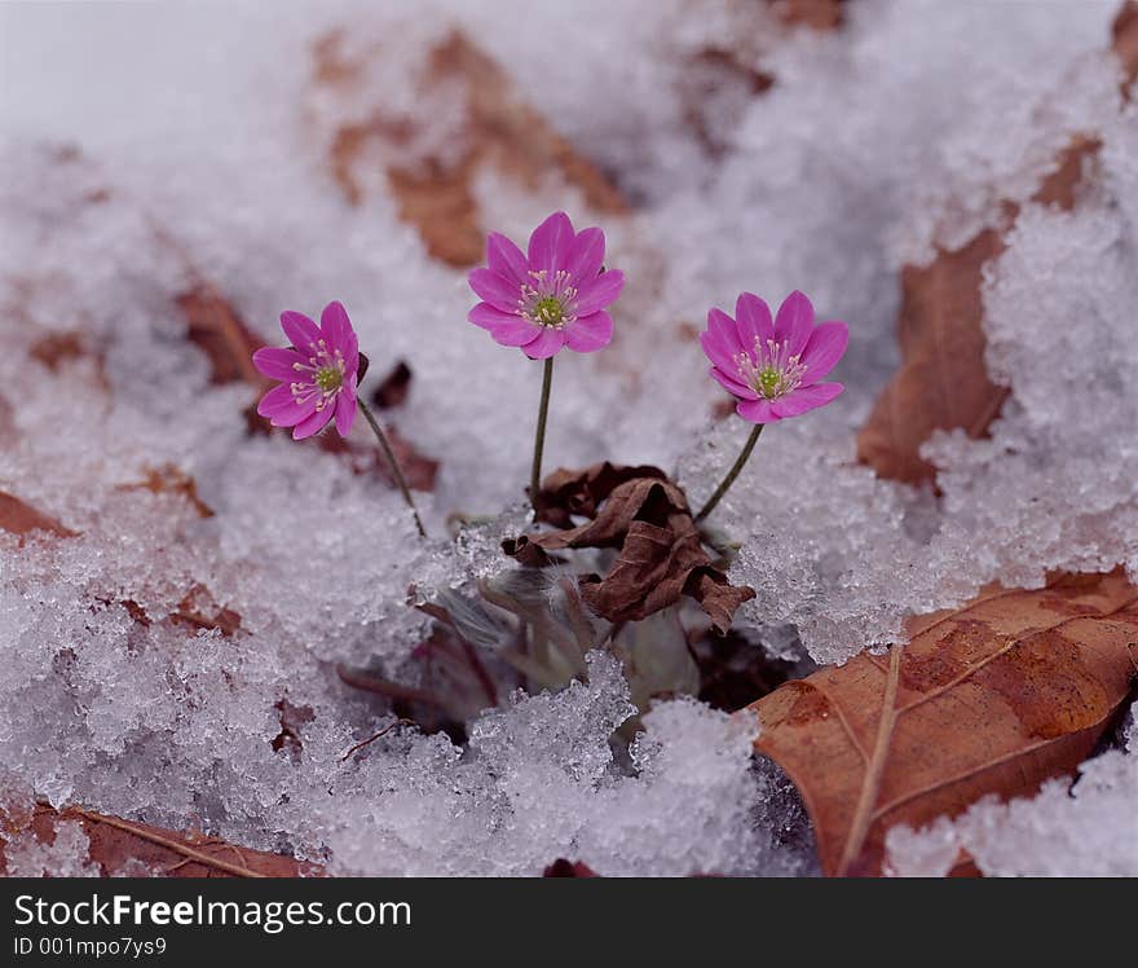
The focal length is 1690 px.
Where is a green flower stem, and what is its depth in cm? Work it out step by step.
Position in the image: (541, 432)
Opposite edges: (533, 505), (551, 356)
Apparent span = sqrt((551 - 533)^2 + (505 - 356)^2) = 150 px
True span: about 2.4 cm
Depth = focal length * true span / apparent span = 1690 * 2.4 / 150 = 27.0 cm
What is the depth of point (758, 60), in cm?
38.7
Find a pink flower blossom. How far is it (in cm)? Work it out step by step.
Position in the image: (547, 290)
Opposite edges: (471, 309), (623, 281)
Apparent span = sqrt((623 - 471)^2 + (309 - 281)^2) = 155 px
True span: about 2.4 cm
Depth = focal length * true span / apparent span = 1690 * 2.4 / 155 = 26.2 cm
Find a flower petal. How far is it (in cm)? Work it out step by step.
Position in the image: (504, 325)
Opposite edges: (470, 312), (536, 338)
Apparent span = sqrt((536 - 470)^2 + (338 - 312)^2) = 71 px
True span: about 1.1 cm
Depth = focal length * true span / apparent span = 1690 * 1.1 / 71 = 26.2 cm
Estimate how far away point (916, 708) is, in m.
0.25
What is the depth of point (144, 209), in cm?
36.4
